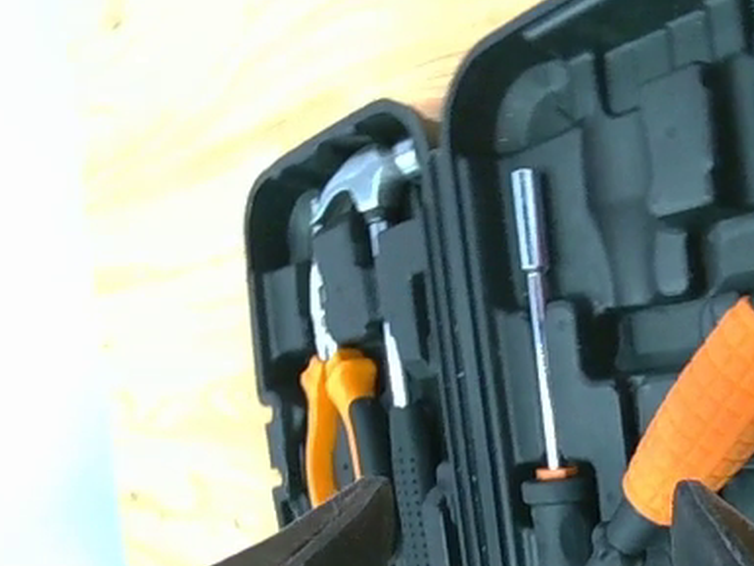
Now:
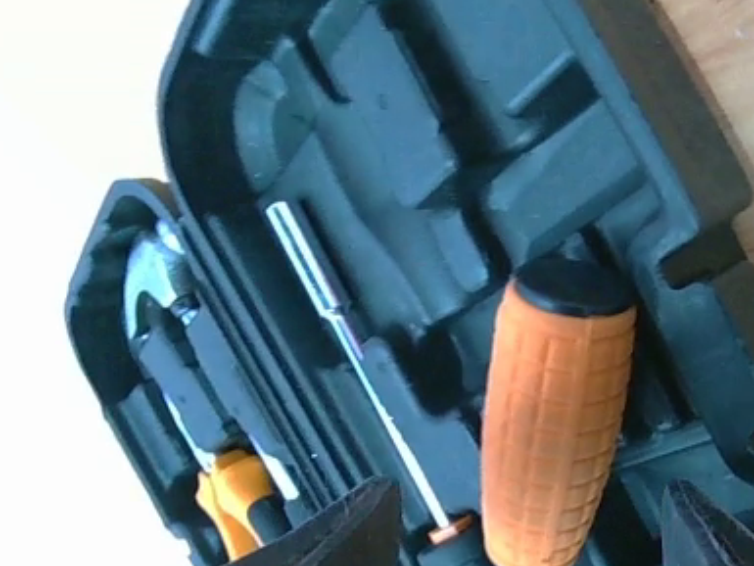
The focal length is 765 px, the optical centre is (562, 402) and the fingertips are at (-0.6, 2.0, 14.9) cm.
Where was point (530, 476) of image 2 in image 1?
[701, 439]
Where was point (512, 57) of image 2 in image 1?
out of view
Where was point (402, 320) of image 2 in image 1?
[590, 295]
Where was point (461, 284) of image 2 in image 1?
[658, 287]
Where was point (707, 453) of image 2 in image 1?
out of view
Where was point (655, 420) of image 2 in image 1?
out of view
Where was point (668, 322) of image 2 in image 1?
out of view
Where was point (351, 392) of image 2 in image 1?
[517, 337]
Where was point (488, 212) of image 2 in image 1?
[705, 242]
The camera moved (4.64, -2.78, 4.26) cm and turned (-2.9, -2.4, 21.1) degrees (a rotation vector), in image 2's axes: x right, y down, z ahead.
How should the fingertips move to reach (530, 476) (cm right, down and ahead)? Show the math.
In image 1: (701, 439)
Lens distortion: small
Without the rotation = (701, 439) rotated by (2.9, 2.4, -21.1) degrees = (731, 342)
Disparity in x = 731 - 530 = 201 px
Pixels from centre = 731 - 562 = 169 px
Depth = (focal length × move right - pixels from centre × move ahead) / disparity = (765 × 4.64 - 169 × 4.26) / 201 = (3549.6 - 719.94) / 201 = 2829.66 / 201 = 14.1 cm
Right of the camera = (x - centre x) × depth / focal length = (530 - 562) × 14.1 / 765 = -0.6 cm
Down from the camera = (y - centre y) × depth / focal length = (476 - 402) × 14.1 / 765 = 1.4 cm
From the fingertips = (right, down, depth) - fingertips = (-0.6, 1.4, 14.1) - (-0.6, 2.0, 14.9) = (0.0, -0.6, -0.8) cm
Between the fingers? yes
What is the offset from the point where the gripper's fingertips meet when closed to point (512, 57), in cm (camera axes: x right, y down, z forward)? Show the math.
In image 1: out of view, so can't triangulate
Estimated depth ≈ 13.9 cm
Right of the camera = (x - centre x) × depth / focal length = (512 - 562) × 13.9 / 765 = -0.9 cm
Down from the camera = (y - centre y) × depth / focal length = (57 - 402) × 13.9 / 765 = -6.3 cm
From the fingertips = (right, down, depth) - fingertips = (-0.9, -6.3, 13.9) - (-0.6, 2.0, 14.9) = (-0.3, -8.3, -1.0) cm
Between the fingers? no
